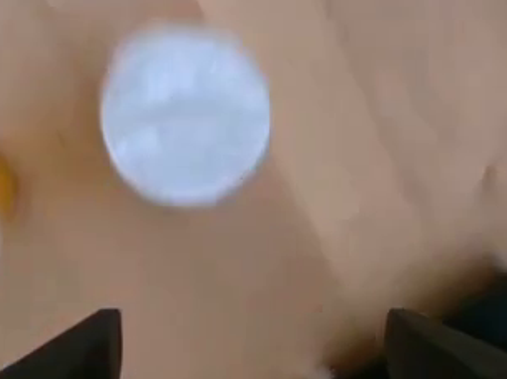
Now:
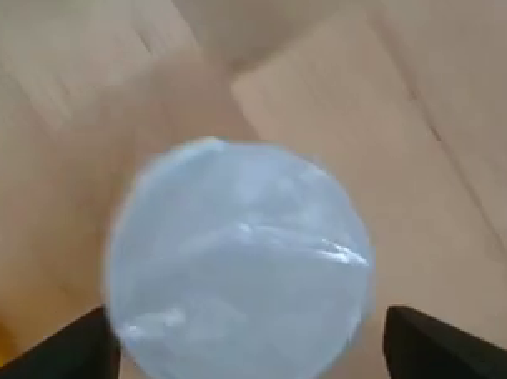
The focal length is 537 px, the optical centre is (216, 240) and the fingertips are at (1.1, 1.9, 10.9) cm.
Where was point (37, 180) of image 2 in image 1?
[38, 46]
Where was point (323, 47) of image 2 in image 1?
out of view
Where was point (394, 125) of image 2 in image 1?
[314, 34]
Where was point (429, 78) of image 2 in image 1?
out of view
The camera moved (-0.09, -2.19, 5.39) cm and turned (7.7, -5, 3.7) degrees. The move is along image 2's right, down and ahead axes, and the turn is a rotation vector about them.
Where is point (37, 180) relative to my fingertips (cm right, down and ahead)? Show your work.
Match in image 1: (38, 46)
Lens distortion: small
Corrected for the turn = (38, 46) rotated by (-7.7, 5, -3.7) degrees = (85, 137)
Parallax in x = 85 - 37 = 48 px
Pixels from centre = 85 - 216 = -131 px
Depth = (focal length * move right - pixels from centre * move ahead) / parallax = (537 * (-0.09) - (-131) * 5.39) / 48 = (-48.33 - (-706.09)) / 48 = 657.76 / 48 = 13.7 cm
Right of the camera = (x - centre x) * depth / focal length = (37 - 216) * 13.7 / 537 = -4.6 cm
Down from the camera = (y - centre y) * depth / focal length = (180 - 240) * 13.7 / 537 = -1.5 cm
From the fingertips = (right, down, depth) - fingertips = (-4.6, -1.5, 13.7) - (1.1, 1.9, 10.9) = (-5.7, -3.4, 2.8) cm
Between the fingers? no
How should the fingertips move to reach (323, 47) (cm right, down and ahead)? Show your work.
Match in image 1: out of view, so can't triangulate
Depth by eye: about 15.0 cm
Right of the camera = (x - centre x) * depth / focal length = (323 - 216) * 15.0 / 537 = 3.0 cm
Down from the camera = (y - centre y) * depth / focal length = (47 - 240) * 15.0 / 537 = -5.4 cm
From the fingertips = (right, down, depth) - fingertips = (3.0, -5.4, 15.0) - (1.1, 1.9, 10.9) = (1.9, -7.3, 4.1) cm
Between the fingers? no
